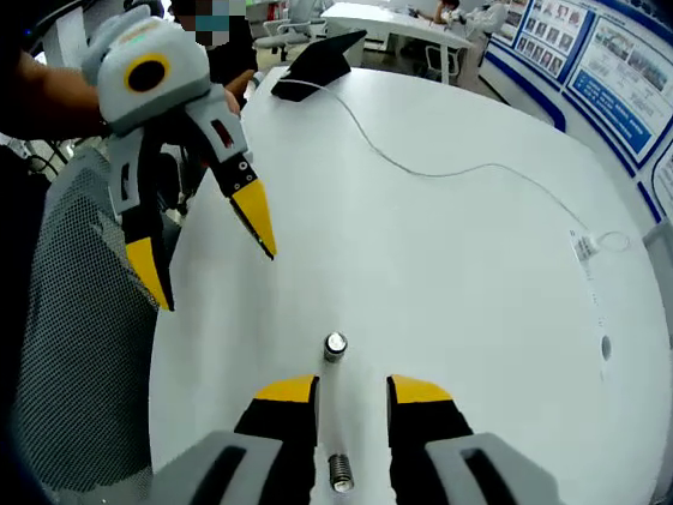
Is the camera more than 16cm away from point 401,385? no
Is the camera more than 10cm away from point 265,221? yes
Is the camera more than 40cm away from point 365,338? no
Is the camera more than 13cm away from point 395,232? yes
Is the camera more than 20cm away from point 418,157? yes
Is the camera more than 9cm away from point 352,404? yes
